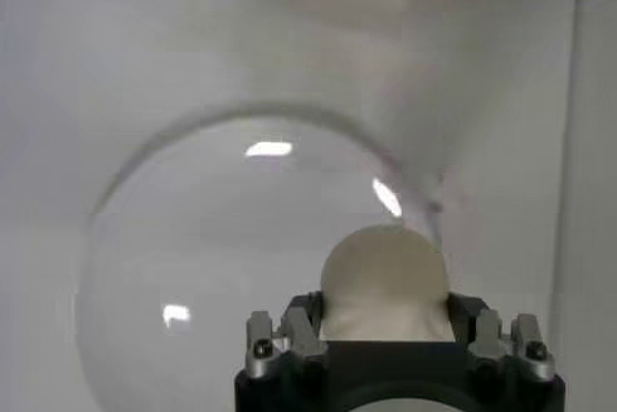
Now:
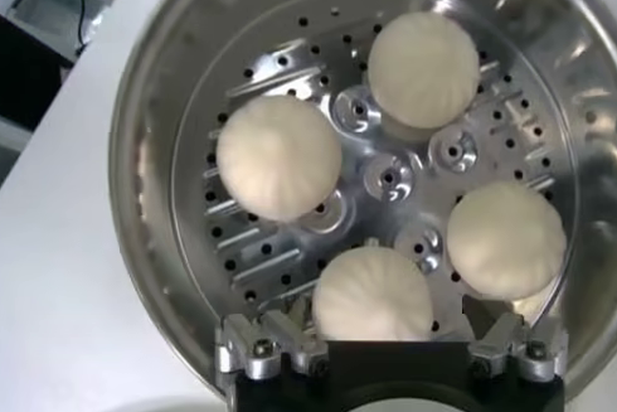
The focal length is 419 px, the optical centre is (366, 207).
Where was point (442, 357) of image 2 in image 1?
on the gripper
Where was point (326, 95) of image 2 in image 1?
out of view
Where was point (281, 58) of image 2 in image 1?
out of view
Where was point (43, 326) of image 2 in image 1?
[66, 55]
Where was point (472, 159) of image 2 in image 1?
out of view
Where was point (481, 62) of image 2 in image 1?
out of view
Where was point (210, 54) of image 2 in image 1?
out of view
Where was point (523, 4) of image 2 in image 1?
out of view
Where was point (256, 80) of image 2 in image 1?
out of view
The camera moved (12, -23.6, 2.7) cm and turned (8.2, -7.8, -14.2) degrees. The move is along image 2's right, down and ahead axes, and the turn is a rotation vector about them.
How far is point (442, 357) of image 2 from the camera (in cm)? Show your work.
Match in image 1: it moves with the camera, so can't triangulate
Depth by eye ≈ 15.2 cm
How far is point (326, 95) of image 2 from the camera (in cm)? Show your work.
Match in image 1: out of view, so can't triangulate
Depth by eye ≈ 28.7 cm
